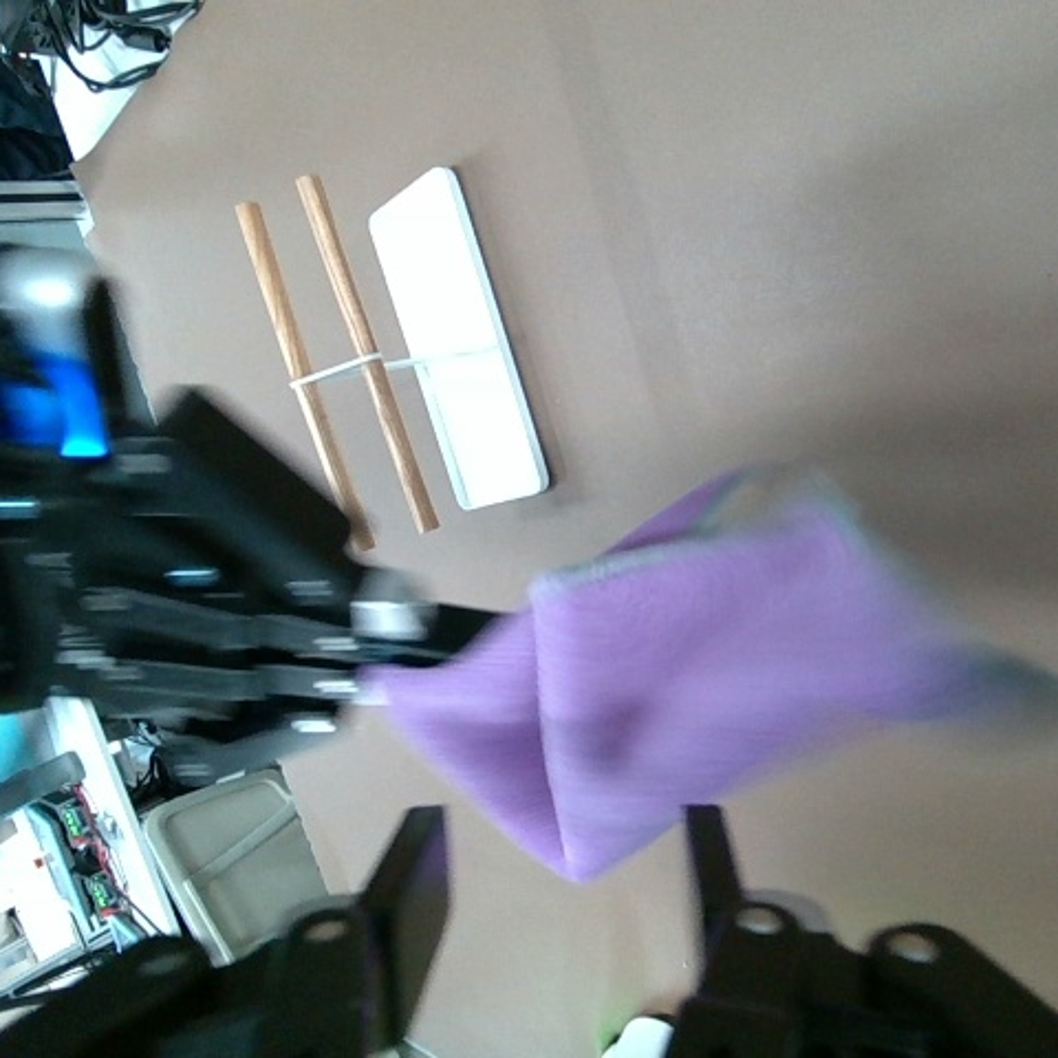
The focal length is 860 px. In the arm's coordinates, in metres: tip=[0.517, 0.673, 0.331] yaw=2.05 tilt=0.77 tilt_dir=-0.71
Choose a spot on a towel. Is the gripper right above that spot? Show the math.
Towel: pixel (750, 633)
Where the gripper would land: (815, 652)
Gap right in the image ≈ -0.012 m
Gap up in the image ≈ 0.007 m
Image right, in the arm's axes = (cos(yaw), sin(yaw)) = (cos(2.05), sin(2.05)) = (-0.461, 0.887)
Image up, in the arm's axes = (-sin(yaw), cos(yaw)) = (-0.887, -0.461)
Move = gap right × image right + gap up × image up = -0.012 × (-0.461, 0.887) + 0.007 × (-0.887, -0.461) = (-0.001, -0.014) m
Goal = tip + move = (0.517, 0.673) + (-0.001, -0.014) = (0.516, 0.659) m
Length of the move = √((-0.001)² + (-0.014)²) = 0.014 m
Lined up (within 0.02 m)? 0.014 < 0.02, so yes
